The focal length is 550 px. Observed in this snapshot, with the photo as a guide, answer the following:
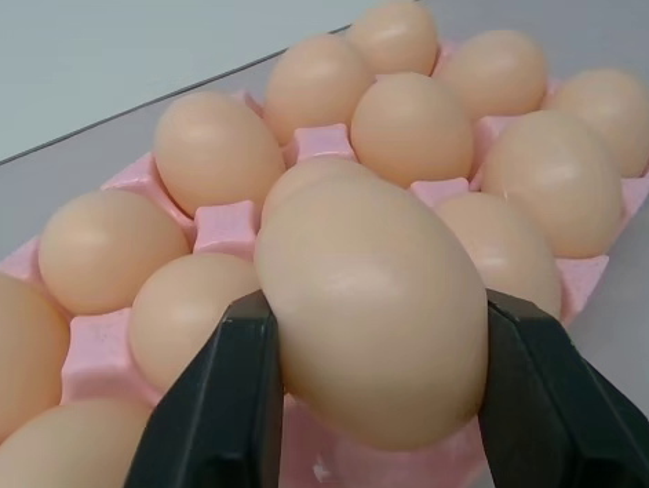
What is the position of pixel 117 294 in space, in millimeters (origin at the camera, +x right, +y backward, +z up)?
(-53, -138, -13)

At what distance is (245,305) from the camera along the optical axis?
0.291 feet

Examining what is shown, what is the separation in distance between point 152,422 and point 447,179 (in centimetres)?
13.1

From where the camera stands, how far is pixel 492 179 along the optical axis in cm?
16.2

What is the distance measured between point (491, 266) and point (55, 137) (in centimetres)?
22.1

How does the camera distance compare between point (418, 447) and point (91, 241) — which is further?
point (91, 241)

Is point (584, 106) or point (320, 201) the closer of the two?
point (320, 201)

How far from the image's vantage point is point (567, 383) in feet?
0.222

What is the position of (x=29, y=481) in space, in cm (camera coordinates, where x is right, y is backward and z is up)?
(-5.9, -10.5, -4.8)

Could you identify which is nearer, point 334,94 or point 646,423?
point 646,423

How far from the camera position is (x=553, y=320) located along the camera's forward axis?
0.078 meters

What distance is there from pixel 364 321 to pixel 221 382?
0.88 inches

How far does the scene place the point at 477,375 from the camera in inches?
3.25

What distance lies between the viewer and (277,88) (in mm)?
196

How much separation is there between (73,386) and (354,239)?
8.5cm

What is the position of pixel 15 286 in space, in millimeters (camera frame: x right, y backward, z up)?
(-81, -141, -11)

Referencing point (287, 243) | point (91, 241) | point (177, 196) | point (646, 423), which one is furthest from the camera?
point (177, 196)

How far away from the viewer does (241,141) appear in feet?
0.569

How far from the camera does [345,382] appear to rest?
3.10 inches

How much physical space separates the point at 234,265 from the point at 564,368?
8.5cm

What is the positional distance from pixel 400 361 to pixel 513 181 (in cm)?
9.6

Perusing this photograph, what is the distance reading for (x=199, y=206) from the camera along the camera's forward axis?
166mm

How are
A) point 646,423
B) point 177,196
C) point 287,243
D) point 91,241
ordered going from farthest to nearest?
point 177,196 > point 91,241 > point 287,243 > point 646,423
